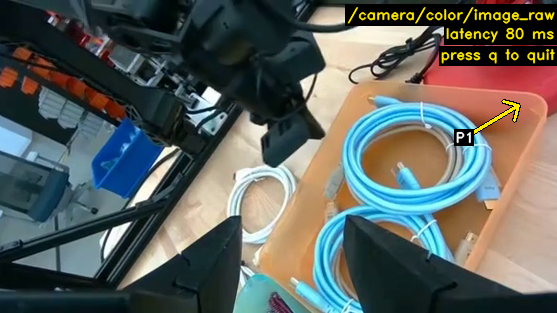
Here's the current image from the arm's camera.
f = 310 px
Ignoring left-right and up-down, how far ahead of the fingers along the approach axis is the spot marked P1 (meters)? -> 0.171 m
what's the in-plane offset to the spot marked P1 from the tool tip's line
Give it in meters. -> right: 0.208 m, up: 0.018 m
